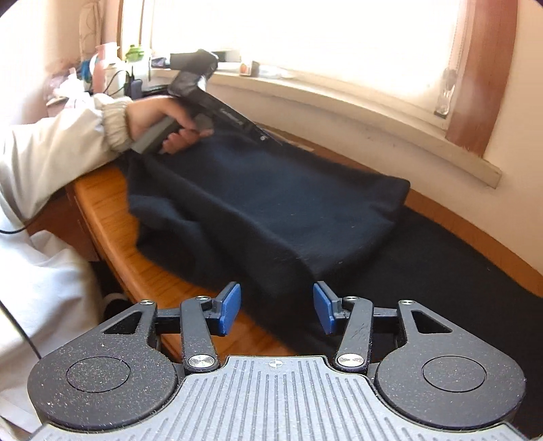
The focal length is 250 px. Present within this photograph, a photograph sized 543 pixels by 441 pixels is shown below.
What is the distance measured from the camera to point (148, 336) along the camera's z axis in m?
0.064

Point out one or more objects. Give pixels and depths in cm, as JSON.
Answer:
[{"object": "wooden desk", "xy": [112, 217], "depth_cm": 24.6}]

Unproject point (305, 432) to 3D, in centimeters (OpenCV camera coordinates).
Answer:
(0.5, 3.6, 3.5)

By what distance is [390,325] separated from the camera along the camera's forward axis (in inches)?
3.25

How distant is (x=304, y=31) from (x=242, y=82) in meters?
0.220

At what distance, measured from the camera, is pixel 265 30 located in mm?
535

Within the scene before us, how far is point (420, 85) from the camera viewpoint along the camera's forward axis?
380 millimetres

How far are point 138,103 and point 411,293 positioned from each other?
0.411 m

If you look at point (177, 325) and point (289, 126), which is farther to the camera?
point (289, 126)

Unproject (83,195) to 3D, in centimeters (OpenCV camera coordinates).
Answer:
(-26.3, -5.1, 27.2)

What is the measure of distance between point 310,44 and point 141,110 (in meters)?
0.447

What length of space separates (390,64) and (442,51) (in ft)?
0.406

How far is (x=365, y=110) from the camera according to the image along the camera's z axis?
0.370m

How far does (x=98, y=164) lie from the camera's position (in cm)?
31.5

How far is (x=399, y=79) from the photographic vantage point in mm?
403

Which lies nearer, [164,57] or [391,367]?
[391,367]

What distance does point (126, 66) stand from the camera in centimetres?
62.0

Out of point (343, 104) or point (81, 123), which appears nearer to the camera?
point (81, 123)
